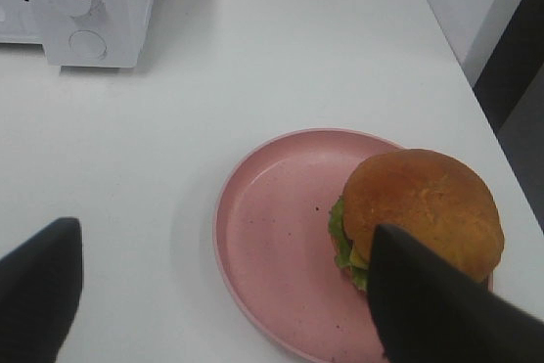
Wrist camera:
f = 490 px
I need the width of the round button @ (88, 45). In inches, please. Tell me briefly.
The round button @ (88, 45): about 1.3 in.
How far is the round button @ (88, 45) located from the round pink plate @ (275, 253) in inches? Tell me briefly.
The distance is about 10.5 in.
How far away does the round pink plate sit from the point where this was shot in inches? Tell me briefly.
That's 14.6 in.
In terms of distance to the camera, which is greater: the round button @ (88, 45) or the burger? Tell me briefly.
The more distant is the round button.
